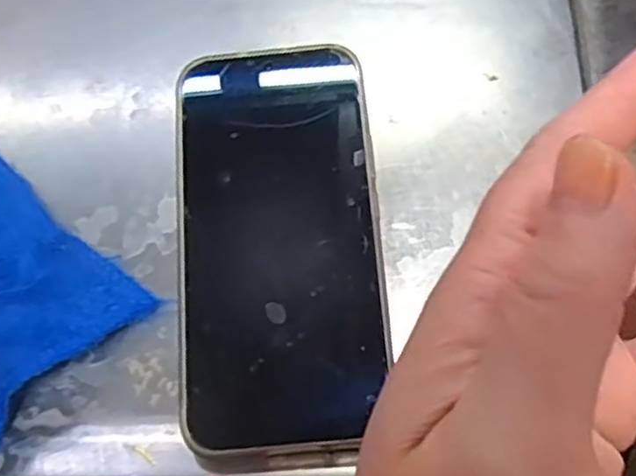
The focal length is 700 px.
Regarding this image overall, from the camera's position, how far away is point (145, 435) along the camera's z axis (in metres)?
0.253

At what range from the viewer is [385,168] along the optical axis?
0.279 m

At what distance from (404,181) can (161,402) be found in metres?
0.125

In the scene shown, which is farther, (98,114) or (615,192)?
(98,114)

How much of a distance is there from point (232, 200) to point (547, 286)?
0.165 meters

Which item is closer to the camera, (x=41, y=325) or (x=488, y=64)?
(x=41, y=325)

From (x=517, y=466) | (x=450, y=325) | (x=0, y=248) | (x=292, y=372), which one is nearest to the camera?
(x=517, y=466)

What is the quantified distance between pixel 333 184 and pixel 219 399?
0.293ft

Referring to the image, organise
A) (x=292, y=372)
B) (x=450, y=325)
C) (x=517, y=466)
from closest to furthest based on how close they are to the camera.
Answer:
(x=517, y=466), (x=450, y=325), (x=292, y=372)

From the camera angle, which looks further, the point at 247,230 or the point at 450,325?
the point at 247,230

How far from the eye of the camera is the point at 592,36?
280mm

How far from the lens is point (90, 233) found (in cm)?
28.1

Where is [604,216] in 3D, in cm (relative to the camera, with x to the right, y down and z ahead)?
(5.1, -0.4, 12.2)

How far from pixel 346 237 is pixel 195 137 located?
73 millimetres

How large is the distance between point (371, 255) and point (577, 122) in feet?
0.377

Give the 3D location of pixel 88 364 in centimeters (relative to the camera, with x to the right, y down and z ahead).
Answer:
(-8.6, 4.8, 26.6)

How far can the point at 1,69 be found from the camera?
0.310 metres

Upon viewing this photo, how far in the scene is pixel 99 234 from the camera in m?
0.281

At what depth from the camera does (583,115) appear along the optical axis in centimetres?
15.4

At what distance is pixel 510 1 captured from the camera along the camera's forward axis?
306mm

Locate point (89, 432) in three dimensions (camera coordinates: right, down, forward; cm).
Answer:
(-8.3, 7.1, 25.6)

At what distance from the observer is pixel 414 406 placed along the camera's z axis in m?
0.139
